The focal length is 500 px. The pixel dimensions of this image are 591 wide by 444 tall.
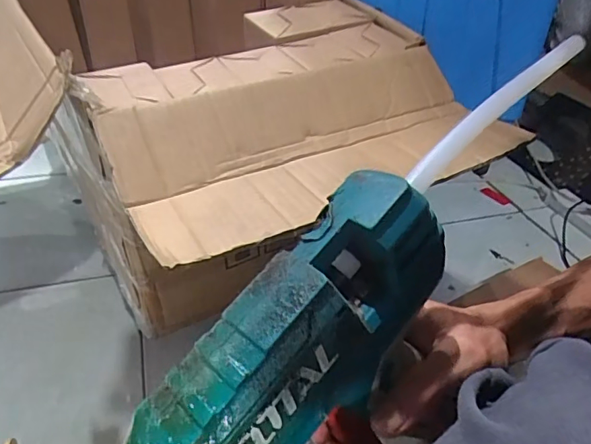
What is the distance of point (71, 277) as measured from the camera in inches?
33.81

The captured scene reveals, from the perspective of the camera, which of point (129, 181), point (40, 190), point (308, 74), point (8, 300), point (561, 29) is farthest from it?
point (561, 29)

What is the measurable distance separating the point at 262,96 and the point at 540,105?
104.0 centimetres

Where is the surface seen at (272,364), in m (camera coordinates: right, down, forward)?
(-0.008, 0.053, 0.185)

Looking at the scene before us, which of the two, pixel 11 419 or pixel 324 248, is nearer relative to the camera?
pixel 324 248

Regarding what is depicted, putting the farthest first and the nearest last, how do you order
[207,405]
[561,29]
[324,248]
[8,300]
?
[561,29] → [8,300] → [324,248] → [207,405]

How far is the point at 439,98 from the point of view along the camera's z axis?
56.8 cm

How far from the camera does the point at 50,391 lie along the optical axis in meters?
0.67

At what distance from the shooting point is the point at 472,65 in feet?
3.59

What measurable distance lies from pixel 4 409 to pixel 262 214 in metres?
0.49

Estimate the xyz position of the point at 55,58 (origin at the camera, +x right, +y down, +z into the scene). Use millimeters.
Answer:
(-210, -142, 441)

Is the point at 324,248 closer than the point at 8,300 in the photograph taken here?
Yes

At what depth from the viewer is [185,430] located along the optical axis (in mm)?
177

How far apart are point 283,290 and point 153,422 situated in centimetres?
6.8

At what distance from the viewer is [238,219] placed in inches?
15.64

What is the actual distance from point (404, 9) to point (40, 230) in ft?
2.86

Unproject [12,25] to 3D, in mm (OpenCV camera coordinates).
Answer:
(-308, -214, 550)

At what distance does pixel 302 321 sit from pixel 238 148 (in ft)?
0.99

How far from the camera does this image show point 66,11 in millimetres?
808

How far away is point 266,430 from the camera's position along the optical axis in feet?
0.62

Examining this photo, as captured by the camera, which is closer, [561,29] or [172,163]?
[172,163]

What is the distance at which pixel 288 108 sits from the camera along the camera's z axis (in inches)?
19.62

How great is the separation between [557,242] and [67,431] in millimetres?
908
